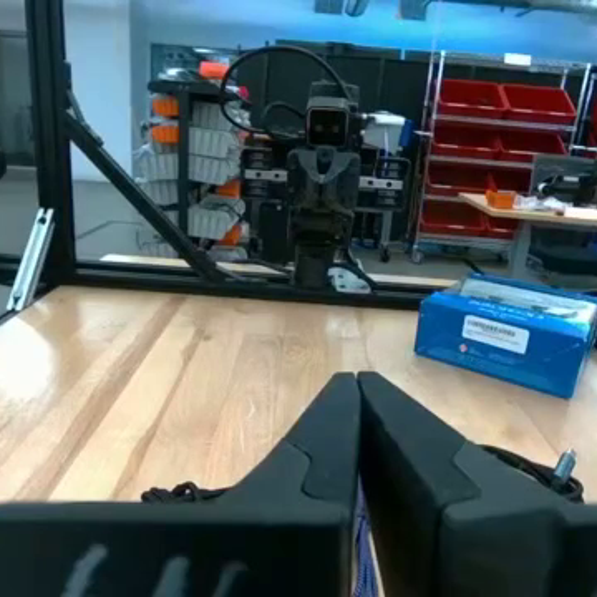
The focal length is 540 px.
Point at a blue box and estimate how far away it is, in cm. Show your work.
Position in the image: (509, 329)
Edges: (421, 312), (589, 349)
Size in pixels = sqrt((589 - 421)^2 + (349 - 312)^2) = 172 px
True size ≈ 16.6 cm
Depth = focal length * true size / size in pixels = 540 * 16.6 / 172 = 52.1 cm
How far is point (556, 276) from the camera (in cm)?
298.5
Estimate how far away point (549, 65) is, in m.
3.609
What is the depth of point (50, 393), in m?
0.461
